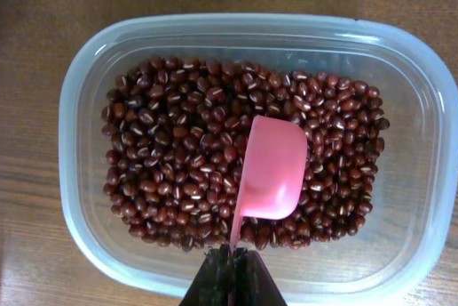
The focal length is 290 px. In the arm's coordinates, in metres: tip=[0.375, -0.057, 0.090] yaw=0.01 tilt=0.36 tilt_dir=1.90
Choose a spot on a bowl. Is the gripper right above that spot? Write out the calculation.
Bowl: pixel (367, 267)
Where the gripper would land: (251, 216)
Offset right in the image ≈ 0.073 m
Offset up in the image ≈ -0.042 m
Image right, in the arm's axes = (cos(yaw), sin(yaw)) = (cos(0.01), sin(0.01)) = (1.000, 0.010)
Image up, in the arm's axes = (-sin(yaw), cos(yaw)) = (-0.010, 1.000)
Move = offset right × image right + offset up × image up = 0.073 × (1.000, 0.010) + (-0.042) × (-0.010, 1.000) = (0.073, -0.041) m
Target = tip + move = (0.375, -0.057) + (0.073, -0.041) = (0.448, -0.098) m
Distance to move = √(0.073² + (-0.041)²) = 0.084 m
Lined up (within 0.02 m)? 0.084 ≥ 0.02, so no
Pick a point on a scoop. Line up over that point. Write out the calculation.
Scoop: pixel (275, 150)
Where the gripper would land: (251, 216)
Offset right in the image ≈ 0.011 m
Offset up in the image ≈ 0.037 m
Image right, in the arm's axes = (cos(yaw), sin(yaw)) = (cos(0.01), sin(0.01)) = (1.000, 0.010)
Image up, in the arm's axes = (-sin(yaw), cos(yaw)) = (-0.010, 1.000)
Move = offset right × image right + offset up × image up = 0.011 × (1.000, 0.010) + 0.037 × (-0.010, 1.000) = (0.011, 0.037) m
Target = tip + move = (0.375, -0.057) + (0.011, 0.037) = (0.386, -0.020) m
Distance to move = √(0.011² + 0.037²) = 0.039 m
Lined up already (within 0.02 m)? 0.039 ≥ 0.02, so no
